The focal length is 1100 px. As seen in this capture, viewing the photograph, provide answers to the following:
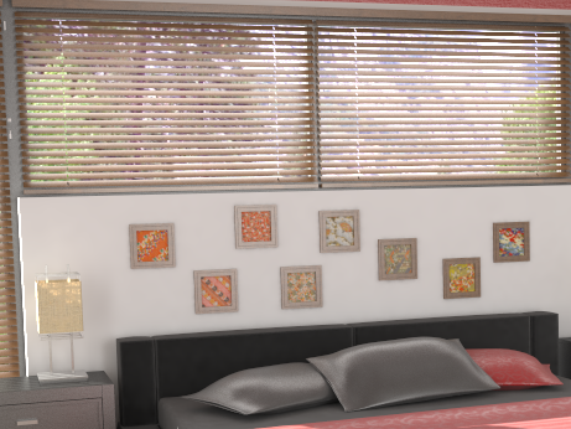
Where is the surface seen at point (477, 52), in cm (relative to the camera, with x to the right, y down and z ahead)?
(100, -84, 575)

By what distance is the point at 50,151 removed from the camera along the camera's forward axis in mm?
5192

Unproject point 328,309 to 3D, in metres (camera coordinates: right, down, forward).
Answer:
(0.21, 0.45, 5.25)

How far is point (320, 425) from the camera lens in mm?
3921

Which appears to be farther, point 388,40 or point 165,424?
point 388,40

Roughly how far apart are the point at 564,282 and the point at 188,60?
2.19 metres

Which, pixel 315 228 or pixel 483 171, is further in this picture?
pixel 483 171

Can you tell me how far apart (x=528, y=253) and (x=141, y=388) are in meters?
2.06

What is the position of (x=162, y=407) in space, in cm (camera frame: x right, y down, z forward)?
(-52, 83, 470)

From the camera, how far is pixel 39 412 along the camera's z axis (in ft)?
14.7

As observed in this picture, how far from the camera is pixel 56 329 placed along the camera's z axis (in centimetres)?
462

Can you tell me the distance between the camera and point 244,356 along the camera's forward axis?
494 cm

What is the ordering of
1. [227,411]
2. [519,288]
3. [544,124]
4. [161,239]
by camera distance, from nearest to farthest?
[227,411] < [161,239] < [519,288] < [544,124]

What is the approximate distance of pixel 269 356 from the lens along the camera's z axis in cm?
497

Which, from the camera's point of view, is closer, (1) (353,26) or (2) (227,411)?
(2) (227,411)

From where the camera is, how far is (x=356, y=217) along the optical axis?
5.27 meters

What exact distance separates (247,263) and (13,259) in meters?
1.08

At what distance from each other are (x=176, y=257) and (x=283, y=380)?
0.91m

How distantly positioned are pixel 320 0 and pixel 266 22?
0.29 meters

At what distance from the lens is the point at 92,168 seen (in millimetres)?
5235

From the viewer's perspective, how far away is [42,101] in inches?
204

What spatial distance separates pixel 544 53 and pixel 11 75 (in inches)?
107

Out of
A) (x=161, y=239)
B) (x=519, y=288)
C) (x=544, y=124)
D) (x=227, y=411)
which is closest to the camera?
(x=227, y=411)
